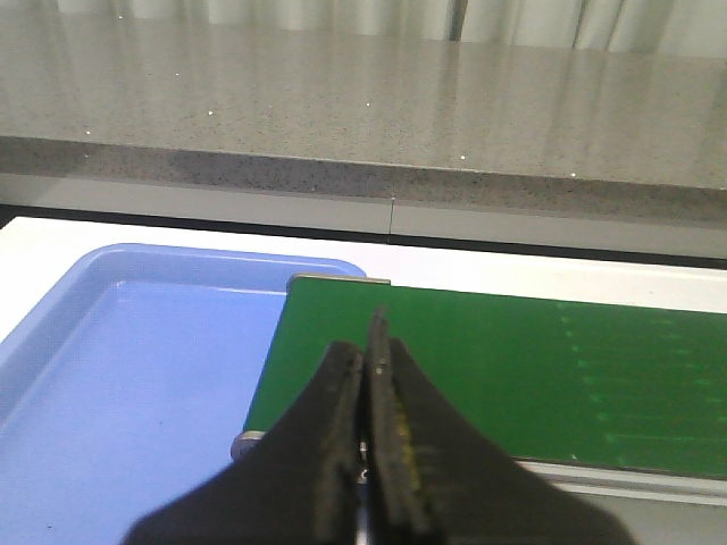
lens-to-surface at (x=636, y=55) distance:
41 inches
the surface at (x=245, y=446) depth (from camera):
12 inches
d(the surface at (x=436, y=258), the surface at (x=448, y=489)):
21 inches
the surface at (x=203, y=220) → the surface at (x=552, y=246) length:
15 inches
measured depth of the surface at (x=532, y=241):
24 inches
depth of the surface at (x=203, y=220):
24 inches
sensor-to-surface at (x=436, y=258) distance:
23 inches
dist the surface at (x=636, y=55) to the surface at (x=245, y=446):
41 inches
